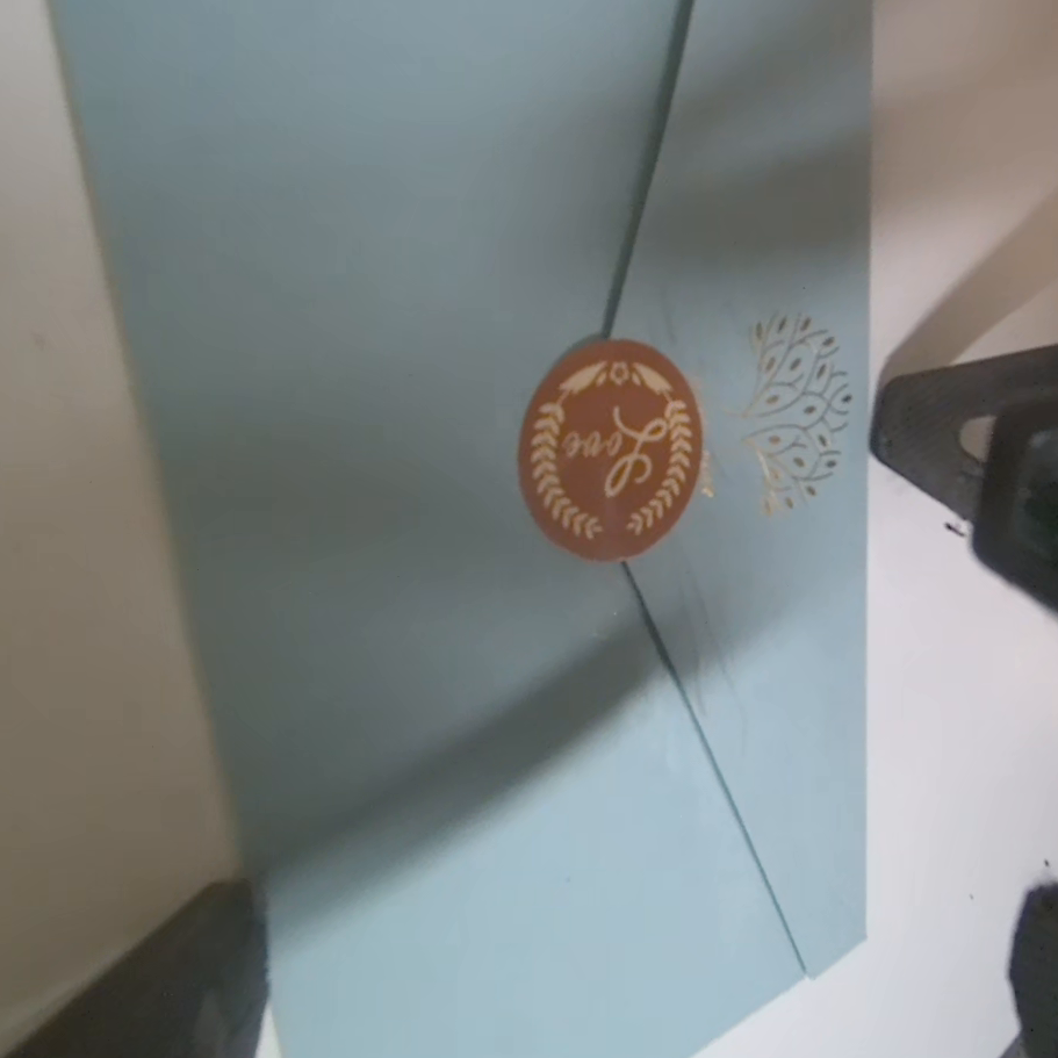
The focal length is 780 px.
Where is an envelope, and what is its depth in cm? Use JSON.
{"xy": [461, 44], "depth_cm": 9.2}
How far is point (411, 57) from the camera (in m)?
0.09
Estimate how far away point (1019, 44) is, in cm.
14.9
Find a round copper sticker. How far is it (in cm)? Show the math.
Location: (609, 441)
Endpoints: (609, 340), (609, 561)
Apparent size = 561 - 340 = 221 px
True size ≈ 3.1 cm
Depth = focal length · true size / apparent size = 780 · 3.1 / 221 = 10.9 cm
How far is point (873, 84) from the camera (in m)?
0.13
